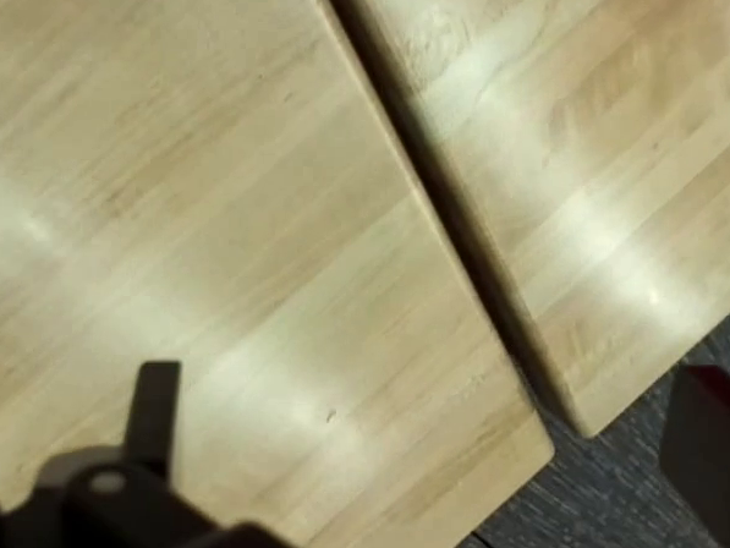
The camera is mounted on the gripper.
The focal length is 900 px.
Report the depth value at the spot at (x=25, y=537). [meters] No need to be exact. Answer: 0.11 meters
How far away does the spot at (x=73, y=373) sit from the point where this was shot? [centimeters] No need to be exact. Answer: 31 centimeters
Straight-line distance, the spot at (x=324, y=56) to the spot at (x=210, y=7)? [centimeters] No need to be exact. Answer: 5 centimeters
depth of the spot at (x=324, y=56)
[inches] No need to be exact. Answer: 12 inches
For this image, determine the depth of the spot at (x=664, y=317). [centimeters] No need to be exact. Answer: 52 centimeters
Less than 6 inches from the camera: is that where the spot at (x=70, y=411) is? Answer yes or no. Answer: No
